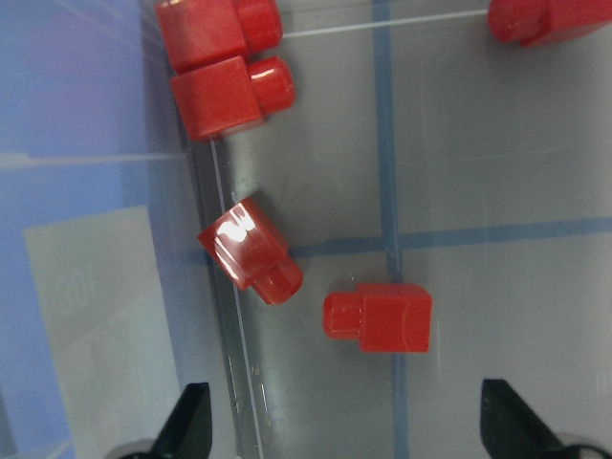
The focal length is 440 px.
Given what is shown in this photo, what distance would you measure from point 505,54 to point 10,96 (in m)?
0.241

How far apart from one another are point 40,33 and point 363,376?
237 mm

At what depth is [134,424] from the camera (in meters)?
0.158

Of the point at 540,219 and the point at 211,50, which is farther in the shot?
the point at 540,219

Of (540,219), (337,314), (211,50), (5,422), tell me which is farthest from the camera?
(540,219)

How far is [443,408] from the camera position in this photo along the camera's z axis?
0.924 feet

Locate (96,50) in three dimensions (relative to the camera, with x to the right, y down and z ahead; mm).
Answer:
(-79, -67, 164)

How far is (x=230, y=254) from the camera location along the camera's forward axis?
22.7cm

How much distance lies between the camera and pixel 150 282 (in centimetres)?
18.4

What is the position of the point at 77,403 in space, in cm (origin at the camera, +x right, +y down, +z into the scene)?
(-6.6, 4.9, 12.7)

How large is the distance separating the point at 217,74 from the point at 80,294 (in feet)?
0.412

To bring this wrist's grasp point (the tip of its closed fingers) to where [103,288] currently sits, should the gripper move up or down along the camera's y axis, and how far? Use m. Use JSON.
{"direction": "up", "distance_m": 0.039}

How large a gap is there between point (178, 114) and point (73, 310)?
0.448ft

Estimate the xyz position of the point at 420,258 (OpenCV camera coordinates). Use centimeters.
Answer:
(6.7, 1.6, 26.7)

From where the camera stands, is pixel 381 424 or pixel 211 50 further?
pixel 381 424

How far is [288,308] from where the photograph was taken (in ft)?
0.878

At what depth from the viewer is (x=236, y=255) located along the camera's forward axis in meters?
0.227

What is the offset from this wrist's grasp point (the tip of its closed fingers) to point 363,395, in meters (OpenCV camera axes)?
(0.022, 0.045, 0.118)

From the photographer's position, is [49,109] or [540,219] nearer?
[49,109]

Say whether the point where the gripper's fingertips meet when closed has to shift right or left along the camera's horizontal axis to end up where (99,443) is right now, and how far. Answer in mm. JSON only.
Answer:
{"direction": "left", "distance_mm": 76}

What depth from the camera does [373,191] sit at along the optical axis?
0.852 feet

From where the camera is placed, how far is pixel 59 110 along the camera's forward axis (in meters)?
0.137

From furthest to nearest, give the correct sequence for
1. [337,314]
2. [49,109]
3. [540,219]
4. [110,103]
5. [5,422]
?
[540,219], [337,314], [110,103], [49,109], [5,422]

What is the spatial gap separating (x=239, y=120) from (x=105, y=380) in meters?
0.132

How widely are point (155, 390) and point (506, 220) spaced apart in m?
0.212

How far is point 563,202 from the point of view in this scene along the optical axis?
265 mm

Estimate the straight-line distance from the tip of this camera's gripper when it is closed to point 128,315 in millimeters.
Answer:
83
